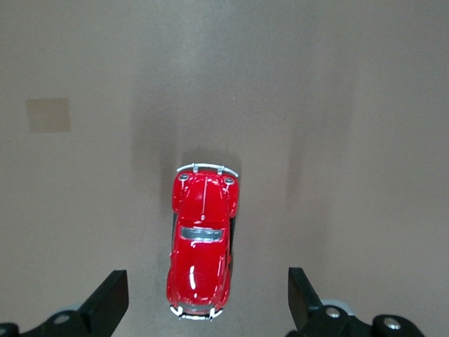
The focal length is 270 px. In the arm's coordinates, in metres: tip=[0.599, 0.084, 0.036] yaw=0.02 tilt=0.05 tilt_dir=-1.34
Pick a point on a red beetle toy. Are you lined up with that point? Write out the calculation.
Red beetle toy: at (201, 242)
Going straight down, the gripper lands at: (210, 265)
Gap right in the image ~ -0.005 m
Gap up in the image ~ 0.016 m
Image right, in the arm's axes = (cos(yaw), sin(yaw)) = (cos(0.02), sin(0.02)) = (1.000, 0.020)
Image up, in the arm's axes = (-sin(yaw), cos(yaw)) = (-0.020, 1.000)
Move = gap right * image right + gap up * image up = -0.005 * (1.000, 0.020) + 0.016 * (-0.020, 1.000) = (-0.005, 0.016) m
New position = tip + move = (0.599, 0.084) + (-0.005, 0.016) = (0.594, 0.100) m
Length of the move = sqrt((-0.005)**2 + 0.016**2) = 0.017 m
Lined up (within 0.02 m)? 0.017 < 0.02, so yes
